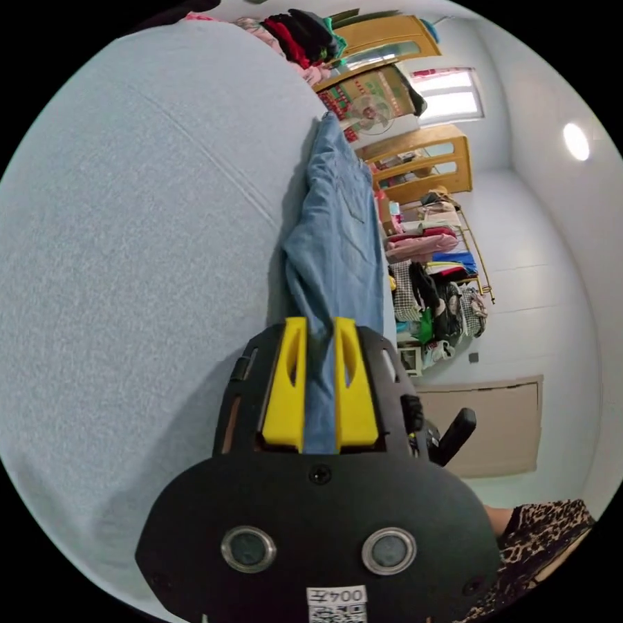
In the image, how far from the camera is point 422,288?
126.3cm

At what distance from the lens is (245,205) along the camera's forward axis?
0.479 ft

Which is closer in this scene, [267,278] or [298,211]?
[267,278]

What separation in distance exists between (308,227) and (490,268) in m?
2.41

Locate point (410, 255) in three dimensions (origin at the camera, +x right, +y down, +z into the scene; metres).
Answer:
(1.025, -0.596, 1.843)

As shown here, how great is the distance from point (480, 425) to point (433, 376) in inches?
28.01

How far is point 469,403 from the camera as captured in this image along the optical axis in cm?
134.8

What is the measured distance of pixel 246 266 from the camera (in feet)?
0.46

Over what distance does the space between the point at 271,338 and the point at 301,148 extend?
28.0 cm

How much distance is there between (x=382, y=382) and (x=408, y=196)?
3.15 m

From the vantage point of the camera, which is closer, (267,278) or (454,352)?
(267,278)

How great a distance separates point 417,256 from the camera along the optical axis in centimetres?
181.9

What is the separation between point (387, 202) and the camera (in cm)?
189.1

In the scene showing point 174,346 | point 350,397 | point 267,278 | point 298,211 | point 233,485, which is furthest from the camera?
point 298,211

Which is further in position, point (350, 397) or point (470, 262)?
point (470, 262)

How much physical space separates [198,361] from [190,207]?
10.1 centimetres

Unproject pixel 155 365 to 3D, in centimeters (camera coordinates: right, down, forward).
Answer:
(-8.3, 2.7, 8.2)

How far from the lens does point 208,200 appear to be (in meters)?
0.12

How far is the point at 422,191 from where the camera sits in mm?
2210

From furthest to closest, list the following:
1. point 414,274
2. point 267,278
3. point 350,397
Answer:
1. point 414,274
2. point 267,278
3. point 350,397

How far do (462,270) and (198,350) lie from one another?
6.434 feet

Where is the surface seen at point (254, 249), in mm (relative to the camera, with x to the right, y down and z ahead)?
(-46, -50, 149)

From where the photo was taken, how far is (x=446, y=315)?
1.42 meters
